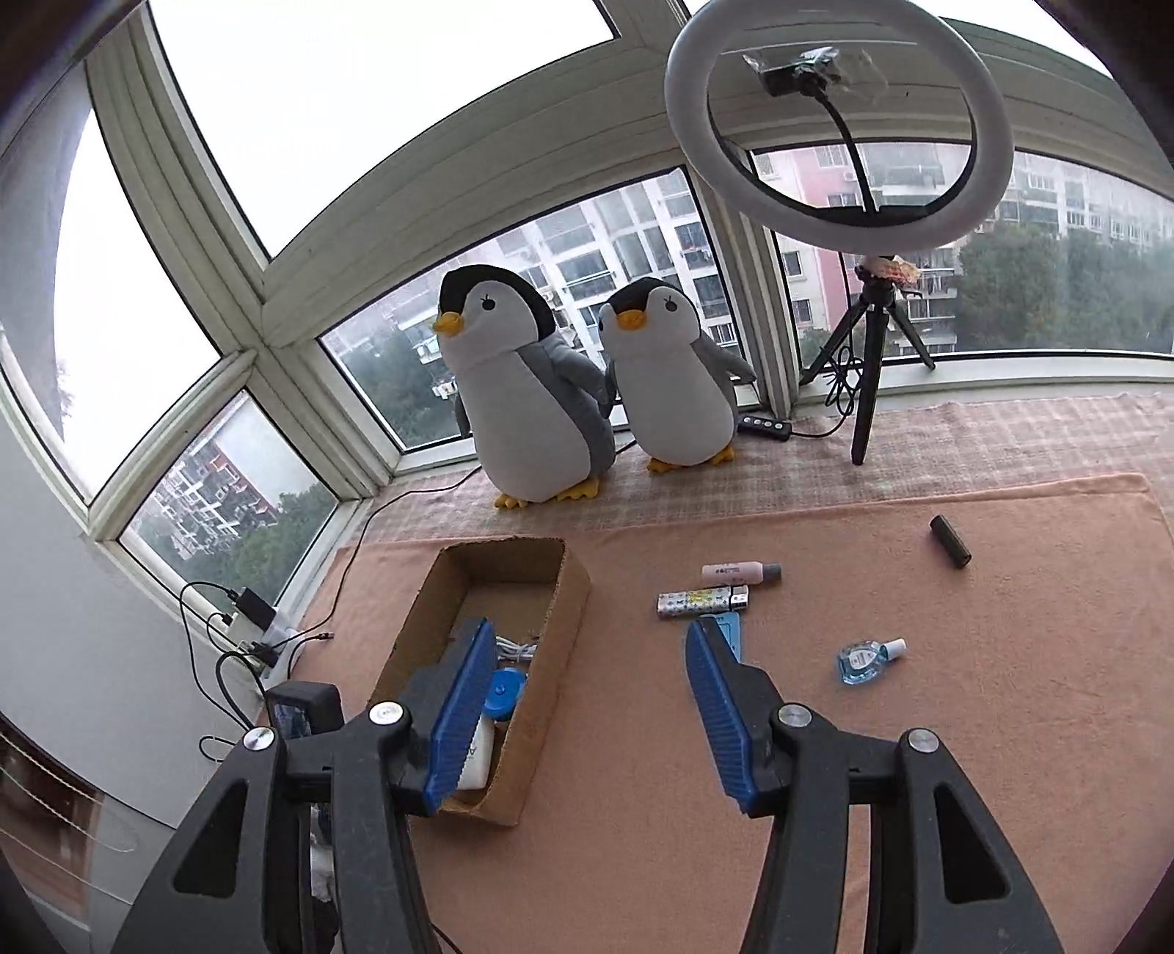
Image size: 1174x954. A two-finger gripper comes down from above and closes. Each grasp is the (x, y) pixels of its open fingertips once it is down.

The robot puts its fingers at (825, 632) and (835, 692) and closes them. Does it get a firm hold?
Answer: No

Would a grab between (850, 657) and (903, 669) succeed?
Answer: No

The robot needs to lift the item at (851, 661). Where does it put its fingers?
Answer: [[865, 633], [879, 693]]

